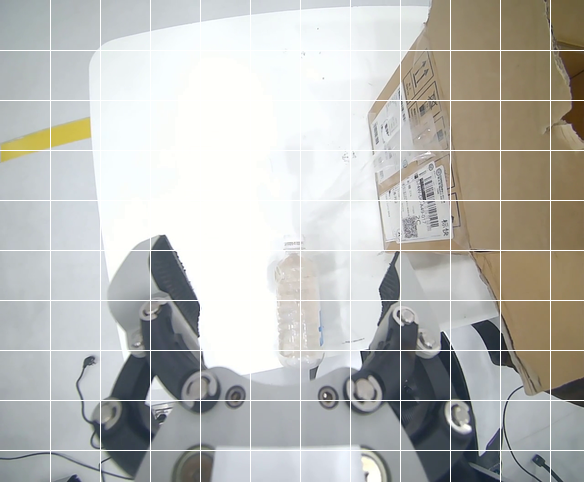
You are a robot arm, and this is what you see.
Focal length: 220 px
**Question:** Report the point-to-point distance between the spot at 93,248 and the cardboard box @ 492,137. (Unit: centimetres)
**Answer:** The actual distance between the spot at 93,248 and the cardboard box @ 492,137 is close to 127.9 cm.

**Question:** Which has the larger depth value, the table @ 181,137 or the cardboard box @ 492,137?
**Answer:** Between the table @ 181,137 and the cardboard box @ 492,137, the object deeper in the scene is the table.

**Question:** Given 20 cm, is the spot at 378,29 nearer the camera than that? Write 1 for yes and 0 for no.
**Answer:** 0

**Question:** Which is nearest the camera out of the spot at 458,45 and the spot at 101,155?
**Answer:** Comparing the spot at 458,45 and the spot at 101,155, the smaller distance from the camera belongs to the spot at 458,45.

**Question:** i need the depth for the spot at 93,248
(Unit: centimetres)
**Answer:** The range from the camera to the spot at 93,248 is 93.5 cm.

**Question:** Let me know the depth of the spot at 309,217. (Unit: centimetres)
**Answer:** Along the camera's viewing axis, the spot at 309,217 is 35.1 cm out.

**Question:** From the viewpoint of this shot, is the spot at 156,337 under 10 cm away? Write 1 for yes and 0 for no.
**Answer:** 1

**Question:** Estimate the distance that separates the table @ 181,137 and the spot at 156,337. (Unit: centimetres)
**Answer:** The distance separating the table @ 181,137 and the spot at 156,337 is roughly 36.0 cm.

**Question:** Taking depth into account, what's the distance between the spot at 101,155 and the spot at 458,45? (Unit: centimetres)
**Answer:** From the spot at 101,155 to the spot at 458,45 it is 47.4 cm.

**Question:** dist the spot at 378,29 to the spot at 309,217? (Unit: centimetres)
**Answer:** The distance from the spot at 378,29 to the spot at 309,217 is 36.6 cm.

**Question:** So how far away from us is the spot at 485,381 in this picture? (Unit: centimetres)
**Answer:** The distance from the camera to the spot at 485,381 is 65.5 cm.

